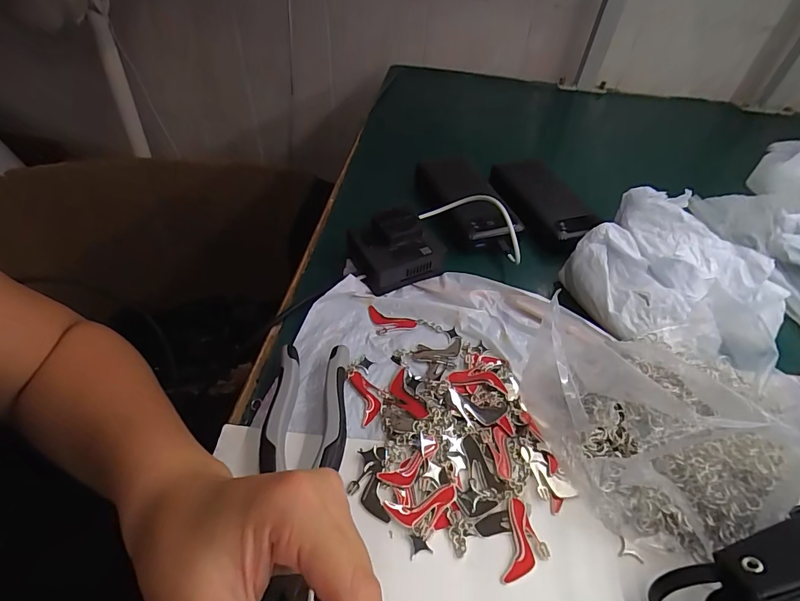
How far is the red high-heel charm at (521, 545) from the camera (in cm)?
25.6
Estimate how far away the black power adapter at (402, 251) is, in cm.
40.5
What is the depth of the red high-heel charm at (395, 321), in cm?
37.3
